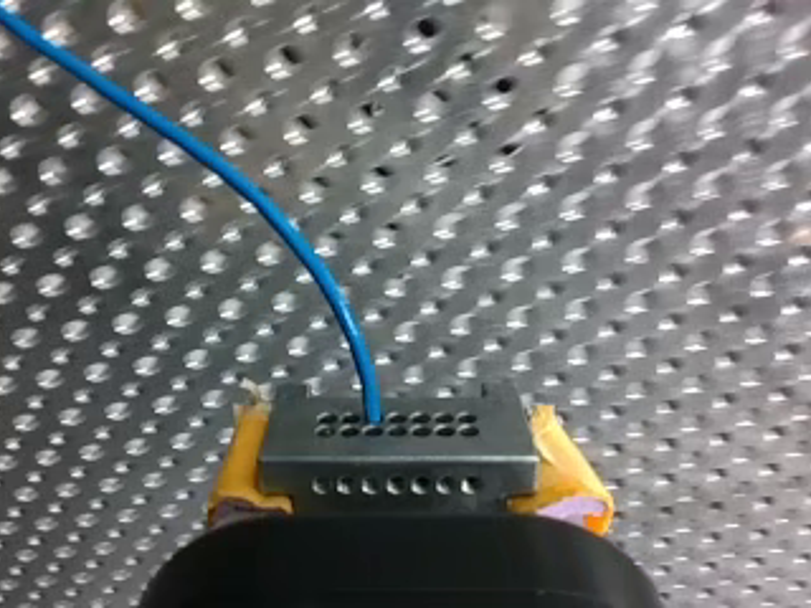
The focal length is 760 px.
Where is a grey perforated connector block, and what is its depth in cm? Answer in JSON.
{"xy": [444, 459], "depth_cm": 10.9}
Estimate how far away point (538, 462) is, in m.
0.11
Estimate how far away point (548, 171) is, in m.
0.23
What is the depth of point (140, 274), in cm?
26.4
